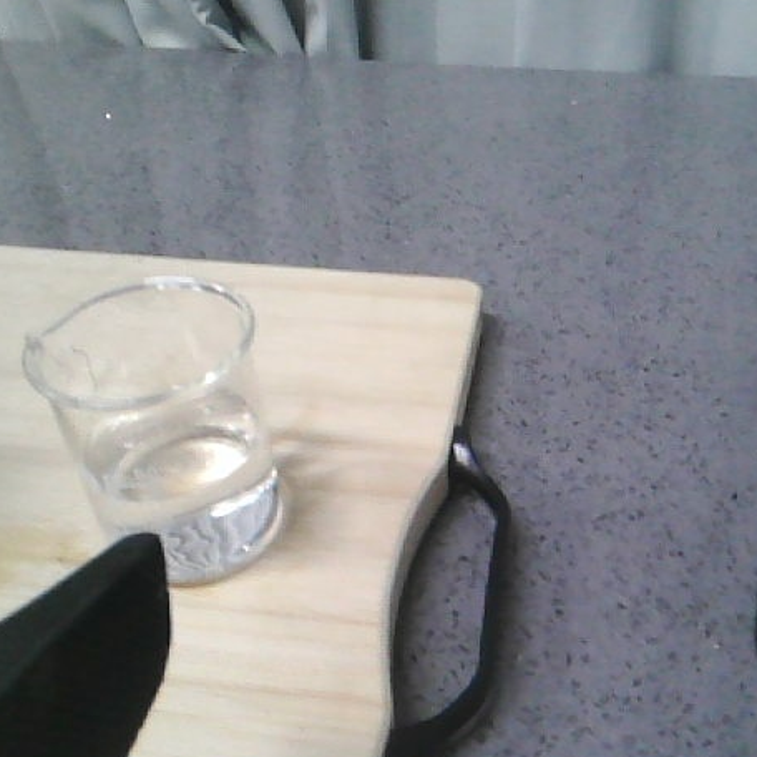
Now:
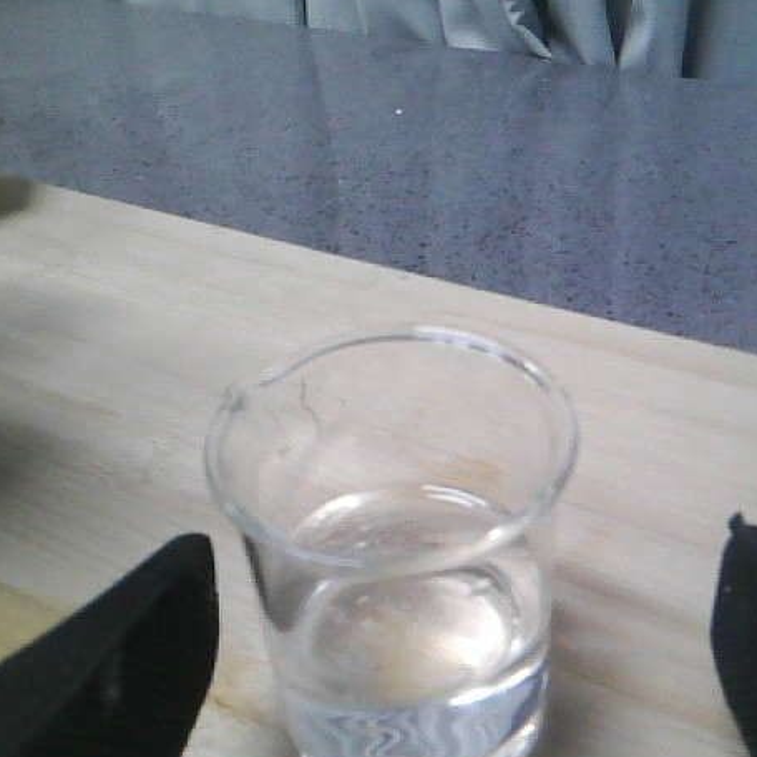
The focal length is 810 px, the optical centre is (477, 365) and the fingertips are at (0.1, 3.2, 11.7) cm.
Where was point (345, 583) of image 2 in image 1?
[139, 454]
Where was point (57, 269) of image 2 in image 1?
out of view
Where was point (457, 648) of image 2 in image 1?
[213, 474]
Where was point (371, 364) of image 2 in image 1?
[116, 313]
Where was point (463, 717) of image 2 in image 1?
[229, 517]
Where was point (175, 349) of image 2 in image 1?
out of view
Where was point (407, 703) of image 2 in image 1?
[188, 514]
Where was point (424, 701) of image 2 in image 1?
[198, 511]
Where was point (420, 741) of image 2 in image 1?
[202, 538]
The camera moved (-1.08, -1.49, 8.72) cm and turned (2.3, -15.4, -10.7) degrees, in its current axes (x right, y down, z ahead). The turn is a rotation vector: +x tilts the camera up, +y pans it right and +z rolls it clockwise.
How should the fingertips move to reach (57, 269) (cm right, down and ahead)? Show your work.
Match in image 1: out of view, so can't triangulate
Depth by eye: about 26.5 cm
Right of the camera = (x - centre x) * depth / focal length = (57 - 477) * 26.5 / 810 = -13.7 cm
Down from the camera = (y - centre y) * depth / focal length = (269 - 365) * 26.5 / 810 = -3.1 cm
Offset = (right, down, depth) - fingertips = (-13.7, -3.1, 26.5) - (0.1, 3.2, 11.7) = (-13.8, -6.3, 14.8) cm
Between the fingers? no
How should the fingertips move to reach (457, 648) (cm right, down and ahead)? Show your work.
Match in image 1: (213, 474)
Lens distortion: small
With the camera's turn undone = (213, 474) rotated by (-2.3, 15.4, 10.7) degrees = (420, 472)
Shift in y = 472 - 648 = -176 px
Pixels from centre = 472 - 365 = 107 px
Depth = (focal length * move down - pixels from centre * move ahead) / shift = (810 * (-1.49) - 107 * 8.72) / (-176) = (-1206.9 - 933.04) / (-176) = -2139.94 / (-176) = 12.2 cm
Right of the camera = (x - centre x) * depth / focal length = (457 - 477) * 12.2 / 810 = -0.3 cm
Down from the camera = (y - centre y) * depth / focal length = (648 - 365) * 12.2 / 810 = 4.3 cm
Offset = (right, down, depth) - fingertips = (-0.3, 4.3, 12.2) - (0.1, 3.2, 11.7) = (-0.4, 1.1, 0.5) cm
Between the fingers? maybe
